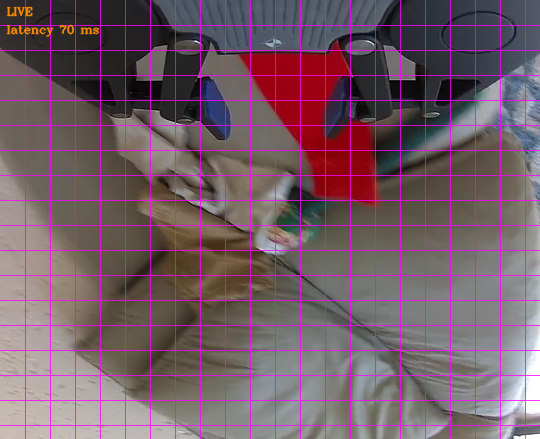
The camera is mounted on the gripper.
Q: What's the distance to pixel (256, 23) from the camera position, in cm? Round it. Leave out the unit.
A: 5
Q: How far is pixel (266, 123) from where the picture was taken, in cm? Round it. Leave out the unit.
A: 31
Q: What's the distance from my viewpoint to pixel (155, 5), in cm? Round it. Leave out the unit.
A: 4
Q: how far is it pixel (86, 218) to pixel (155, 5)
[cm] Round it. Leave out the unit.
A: 64
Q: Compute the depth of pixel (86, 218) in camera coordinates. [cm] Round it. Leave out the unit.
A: 55
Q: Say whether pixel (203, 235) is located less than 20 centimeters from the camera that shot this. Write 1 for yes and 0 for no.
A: 0
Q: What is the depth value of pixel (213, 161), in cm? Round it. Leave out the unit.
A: 40
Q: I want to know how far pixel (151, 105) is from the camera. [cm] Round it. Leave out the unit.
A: 9
